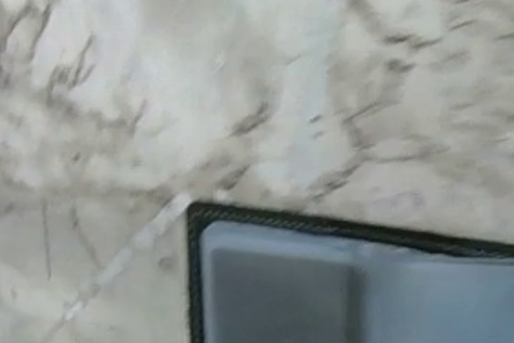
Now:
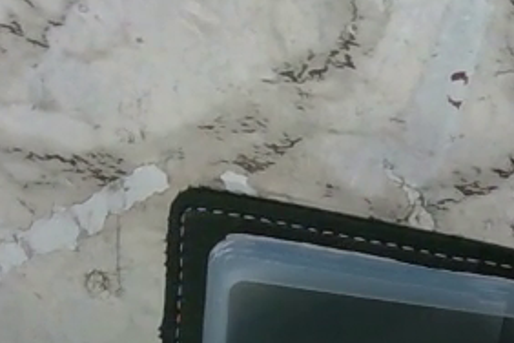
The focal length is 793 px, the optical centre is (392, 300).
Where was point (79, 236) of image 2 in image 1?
[155, 237]
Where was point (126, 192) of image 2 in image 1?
[174, 208]
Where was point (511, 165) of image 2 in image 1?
[350, 167]
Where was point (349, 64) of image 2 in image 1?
[265, 120]
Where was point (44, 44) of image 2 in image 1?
[134, 130]
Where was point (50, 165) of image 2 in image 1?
[140, 197]
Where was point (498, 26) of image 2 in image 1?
[331, 86]
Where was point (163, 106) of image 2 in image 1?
[186, 157]
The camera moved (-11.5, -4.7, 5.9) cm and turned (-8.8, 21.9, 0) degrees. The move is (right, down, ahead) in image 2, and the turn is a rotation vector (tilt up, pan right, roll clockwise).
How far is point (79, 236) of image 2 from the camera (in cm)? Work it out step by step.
Match in image 1: (155, 237)
Lens distortion: small
With the camera's turn undone = (155, 237) rotated by (8.8, -21.9, 0) degrees = (-254, 81)
Shift in x = -254 - 79 = -333 px
Pixels from centre = -254 - 392 = -646 px
Depth = (focal length * move right - pixels from centre * move ahead) / shift = (793 * (-11.5) - (-646) * 5.9) / (-333) = (-9119.5 - (-3811.4)) / (-333) = -5308.1 / (-333) = 15.9 cm
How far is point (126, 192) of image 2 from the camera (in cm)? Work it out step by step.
Match in image 1: (174, 208)
Lens distortion: small
With the camera's turn undone = (174, 208) rotated by (8.8, -21.9, 0) degrees = (-228, 45)
Shift in x = -228 - 126 = -354 px
Pixels from centre = -228 - 392 = -620 px
Depth = (focal length * move right - pixels from centre * move ahead) / shift = (793 * (-11.5) - (-620) * 5.9) / (-354) = (-9119.5 - (-3658)) / (-354) = -5461.5 / (-354) = 15.4 cm
